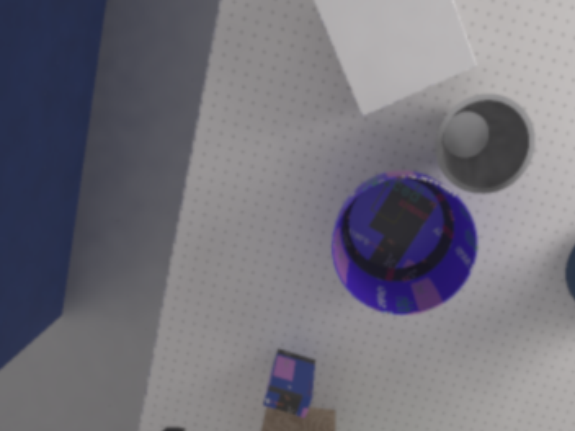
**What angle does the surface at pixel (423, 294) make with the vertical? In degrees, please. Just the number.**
6

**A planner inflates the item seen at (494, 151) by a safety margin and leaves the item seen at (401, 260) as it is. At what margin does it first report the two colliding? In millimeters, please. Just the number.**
4

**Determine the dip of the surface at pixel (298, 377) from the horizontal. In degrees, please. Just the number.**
90

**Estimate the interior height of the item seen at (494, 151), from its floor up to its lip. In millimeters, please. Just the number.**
66

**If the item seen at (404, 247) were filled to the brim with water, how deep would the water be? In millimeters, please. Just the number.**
70

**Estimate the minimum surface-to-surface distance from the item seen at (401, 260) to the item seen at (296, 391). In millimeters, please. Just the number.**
94

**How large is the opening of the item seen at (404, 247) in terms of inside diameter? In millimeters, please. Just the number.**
105

